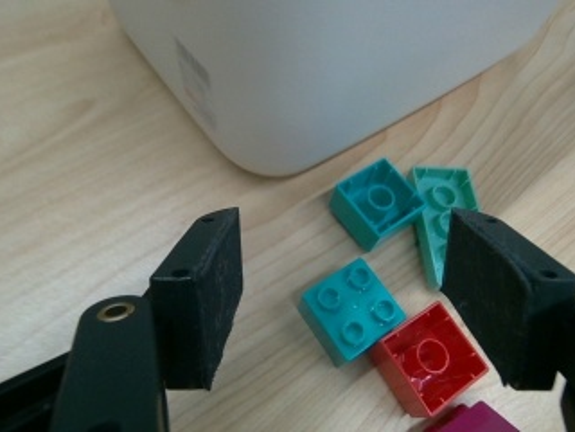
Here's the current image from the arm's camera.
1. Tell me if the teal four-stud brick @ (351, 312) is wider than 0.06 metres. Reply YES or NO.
NO
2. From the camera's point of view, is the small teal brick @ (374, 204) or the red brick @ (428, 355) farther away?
The more distant is the small teal brick.
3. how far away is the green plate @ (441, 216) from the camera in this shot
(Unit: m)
0.191 metres from the camera.
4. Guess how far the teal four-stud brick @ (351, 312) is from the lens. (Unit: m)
Somewhere near 0.156 metres.
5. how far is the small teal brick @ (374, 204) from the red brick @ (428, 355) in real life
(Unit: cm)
That's roughly 7.2 centimetres.
